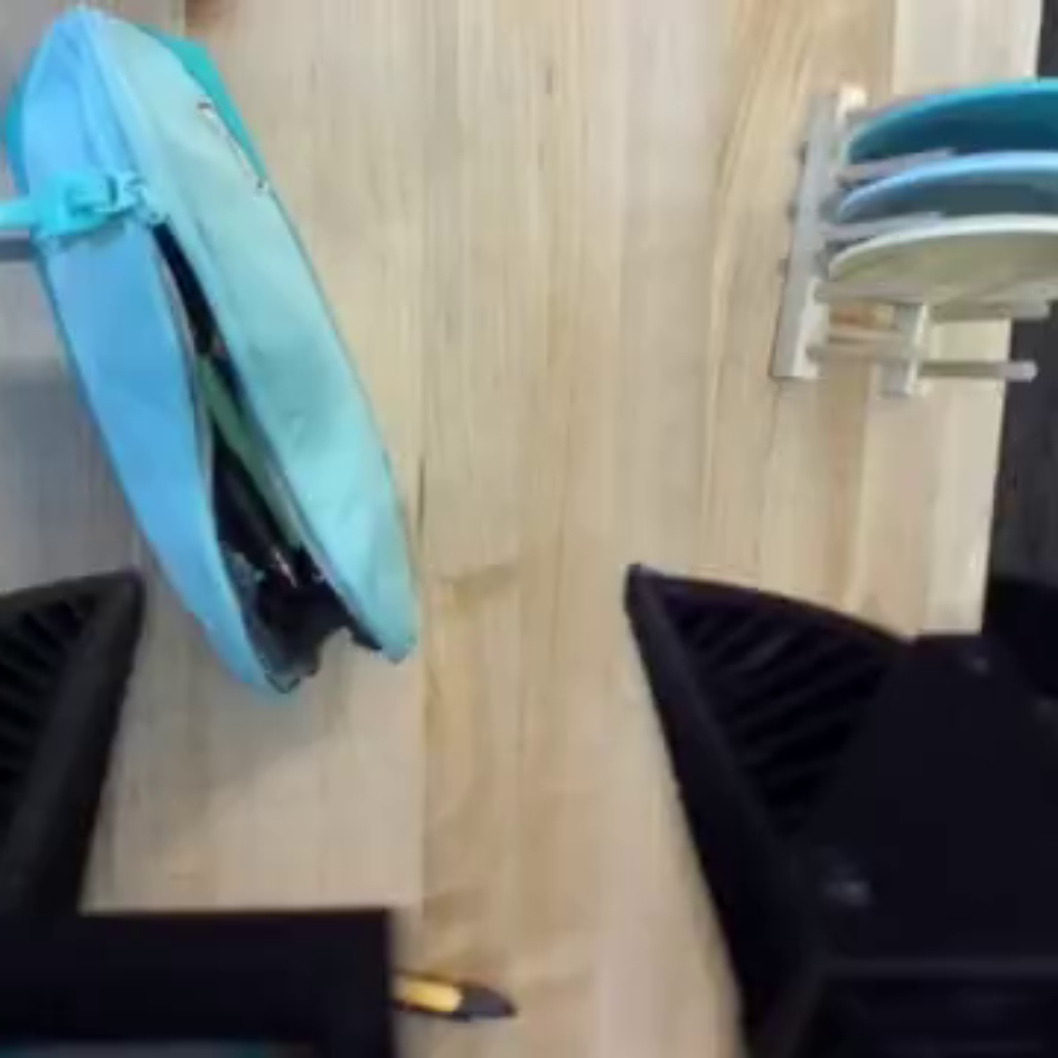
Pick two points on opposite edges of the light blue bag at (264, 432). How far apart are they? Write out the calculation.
Real size ≈ 22.6 cm
Edges: (23, 78), (410, 646)
Size in pixels = √((410 − 23)² + (646 − 78)²) = 687 px
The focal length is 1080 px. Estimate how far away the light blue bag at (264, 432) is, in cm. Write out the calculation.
Distance from the camera = focal length × real size / size in pixels = 1080 × 22.6 / 687 = 35.5 cm
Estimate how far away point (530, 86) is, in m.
0.432
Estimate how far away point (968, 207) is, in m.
0.410
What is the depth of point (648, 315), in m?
0.467
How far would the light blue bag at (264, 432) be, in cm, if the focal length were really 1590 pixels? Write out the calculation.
Distance from the camera = focal length × real size / size in pixels = 1590 × 22.6 / 687 = 52.3 cm
